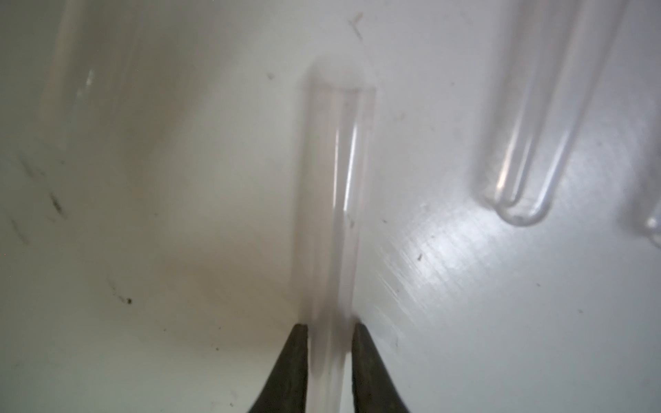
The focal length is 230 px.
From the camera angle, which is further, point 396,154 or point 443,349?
point 443,349

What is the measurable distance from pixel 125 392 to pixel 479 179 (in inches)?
7.44

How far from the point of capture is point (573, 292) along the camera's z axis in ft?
0.27

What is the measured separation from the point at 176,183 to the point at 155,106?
0.03m

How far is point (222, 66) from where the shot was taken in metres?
0.07

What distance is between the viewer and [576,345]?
0.09 meters

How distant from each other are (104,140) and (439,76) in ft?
0.37

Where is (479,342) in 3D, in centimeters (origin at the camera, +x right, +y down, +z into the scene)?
(6.0, 5.1, 9.2)

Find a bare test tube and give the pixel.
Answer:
(336,186)

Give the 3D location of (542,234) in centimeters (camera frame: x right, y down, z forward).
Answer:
(7.1, 0.9, 7.7)

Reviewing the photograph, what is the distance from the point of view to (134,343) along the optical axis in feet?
0.36

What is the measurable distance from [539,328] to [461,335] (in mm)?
28

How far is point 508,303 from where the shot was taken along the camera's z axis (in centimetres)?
8.6

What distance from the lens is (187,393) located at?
116 mm

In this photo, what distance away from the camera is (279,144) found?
0.08 metres

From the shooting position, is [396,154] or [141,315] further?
[141,315]

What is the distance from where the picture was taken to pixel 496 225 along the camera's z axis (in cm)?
7.8
